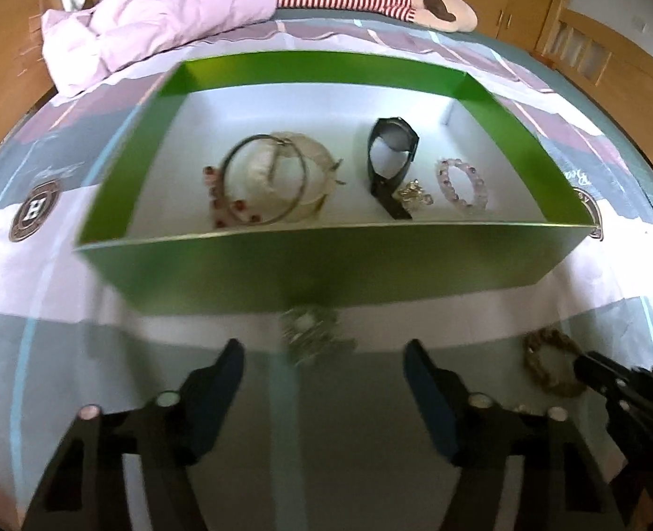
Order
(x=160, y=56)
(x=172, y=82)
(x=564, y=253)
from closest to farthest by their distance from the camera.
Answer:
(x=564, y=253) < (x=172, y=82) < (x=160, y=56)

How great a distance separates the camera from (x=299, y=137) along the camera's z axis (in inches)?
7.43

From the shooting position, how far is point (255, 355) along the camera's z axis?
141mm

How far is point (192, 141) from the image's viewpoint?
0.219 m

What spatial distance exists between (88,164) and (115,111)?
0.118 m

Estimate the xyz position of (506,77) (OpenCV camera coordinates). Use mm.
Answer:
(423, -441, 473)

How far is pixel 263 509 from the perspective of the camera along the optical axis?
0.099 metres

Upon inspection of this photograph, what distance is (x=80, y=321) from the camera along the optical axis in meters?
0.129

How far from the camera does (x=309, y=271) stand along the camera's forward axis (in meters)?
0.118

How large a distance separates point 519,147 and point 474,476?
0.746ft

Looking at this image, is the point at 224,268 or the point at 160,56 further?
the point at 160,56

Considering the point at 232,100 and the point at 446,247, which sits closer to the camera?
the point at 446,247

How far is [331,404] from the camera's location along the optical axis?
5.17 inches

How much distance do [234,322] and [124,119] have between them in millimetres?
300

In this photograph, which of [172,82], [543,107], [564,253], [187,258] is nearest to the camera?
[187,258]

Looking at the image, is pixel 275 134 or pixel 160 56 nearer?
pixel 275 134

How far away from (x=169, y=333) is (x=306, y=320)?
7.8 centimetres

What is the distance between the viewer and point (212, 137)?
0.231 metres

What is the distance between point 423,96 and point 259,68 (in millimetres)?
160

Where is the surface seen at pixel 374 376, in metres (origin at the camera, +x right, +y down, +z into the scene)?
(0.025, 0.057, 0.140)

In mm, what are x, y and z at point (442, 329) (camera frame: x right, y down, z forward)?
(68, 37, 157)

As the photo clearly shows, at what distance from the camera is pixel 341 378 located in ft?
0.455

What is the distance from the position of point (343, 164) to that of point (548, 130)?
16.38 inches
